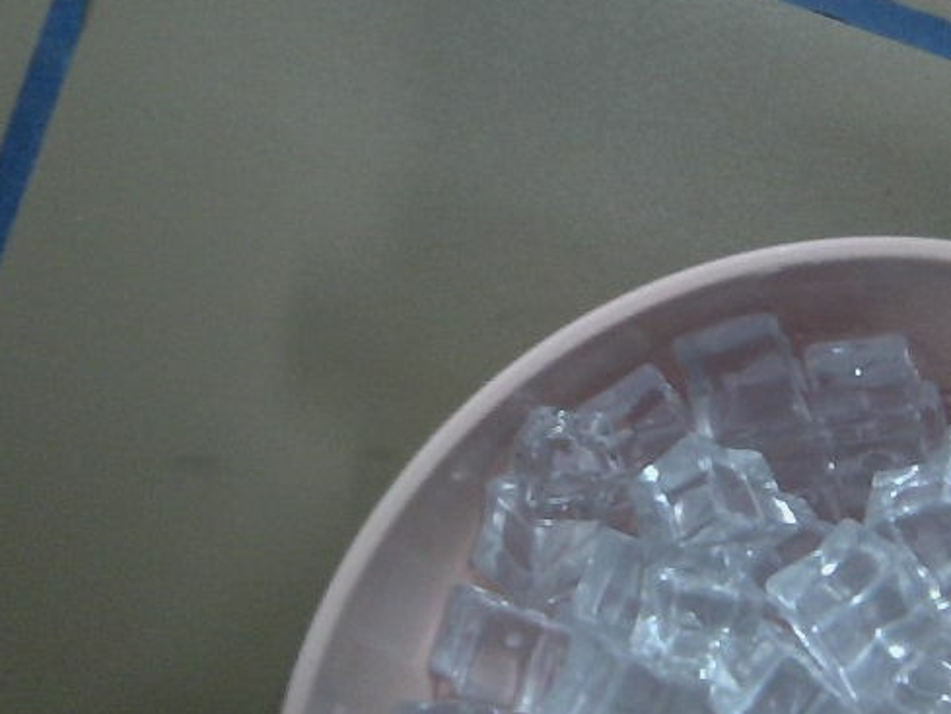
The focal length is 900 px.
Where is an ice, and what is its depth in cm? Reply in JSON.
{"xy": [498, 652], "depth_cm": 19.8}
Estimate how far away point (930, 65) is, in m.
0.247
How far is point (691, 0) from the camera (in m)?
0.245
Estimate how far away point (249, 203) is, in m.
0.238
